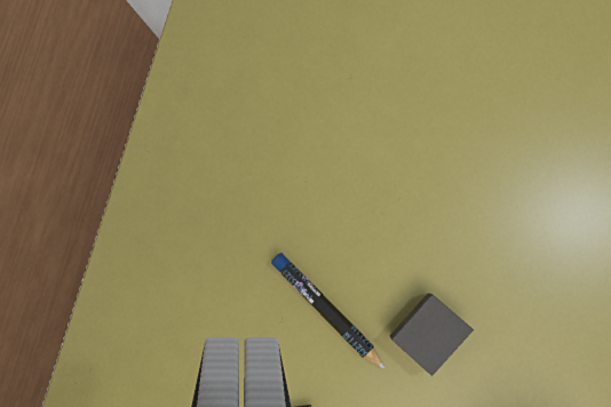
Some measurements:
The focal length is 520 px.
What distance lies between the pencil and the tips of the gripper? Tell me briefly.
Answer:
I estimate 23.5 cm.
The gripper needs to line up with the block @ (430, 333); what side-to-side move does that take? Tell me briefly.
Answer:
That's 11.1 cm right.
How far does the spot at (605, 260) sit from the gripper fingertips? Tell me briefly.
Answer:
I'd put it at 30.0 cm.
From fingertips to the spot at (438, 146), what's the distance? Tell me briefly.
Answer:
I estimate 27.8 cm.
